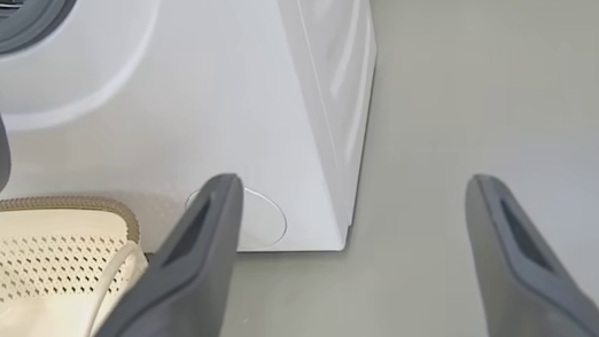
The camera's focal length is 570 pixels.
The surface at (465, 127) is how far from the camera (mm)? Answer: The camera is 752 millimeters from the surface at (465, 127).
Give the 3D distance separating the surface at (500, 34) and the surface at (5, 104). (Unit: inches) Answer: About 28.8 inches, straight-line.
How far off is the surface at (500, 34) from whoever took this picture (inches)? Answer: Somewhere near 35.7 inches.
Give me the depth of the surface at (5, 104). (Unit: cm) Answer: Roughly 56.4 centimeters from the viewpoint.
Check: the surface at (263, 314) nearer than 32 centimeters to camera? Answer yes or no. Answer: No
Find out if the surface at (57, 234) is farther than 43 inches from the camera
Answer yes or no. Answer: No
